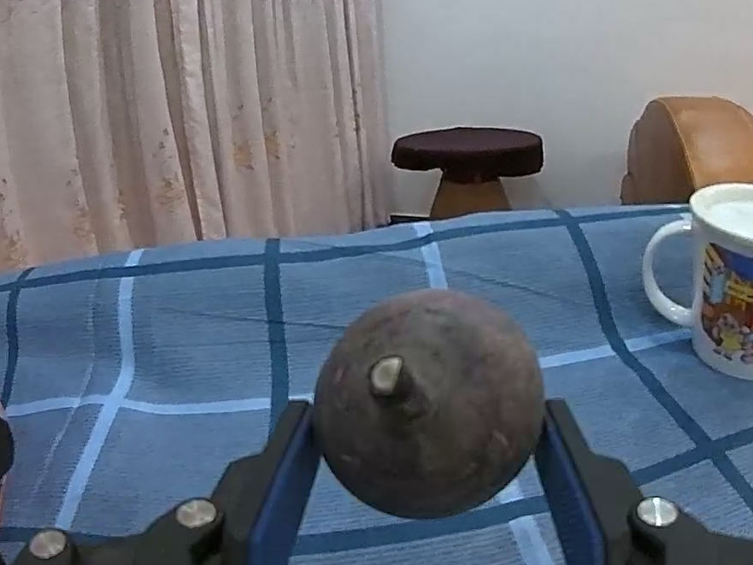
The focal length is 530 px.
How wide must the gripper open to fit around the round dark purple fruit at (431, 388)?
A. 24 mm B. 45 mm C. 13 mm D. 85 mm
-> B.
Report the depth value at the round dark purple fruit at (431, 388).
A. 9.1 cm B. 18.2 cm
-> A.
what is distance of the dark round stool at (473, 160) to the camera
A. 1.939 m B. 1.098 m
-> A.
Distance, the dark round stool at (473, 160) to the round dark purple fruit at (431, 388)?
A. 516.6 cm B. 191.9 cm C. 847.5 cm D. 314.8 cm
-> B.
